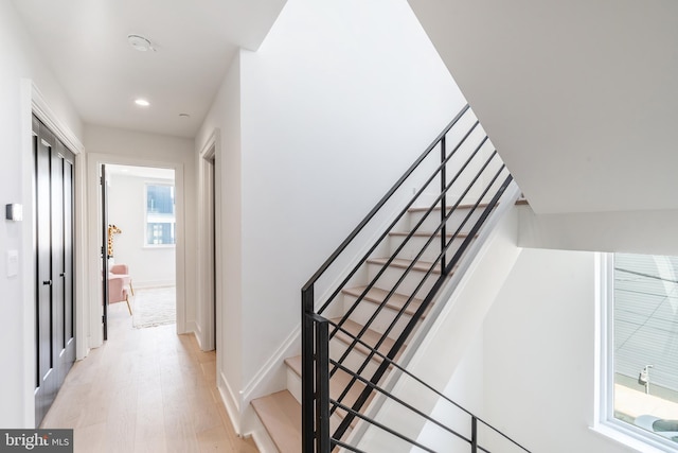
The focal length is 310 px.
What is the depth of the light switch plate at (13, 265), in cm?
156.8
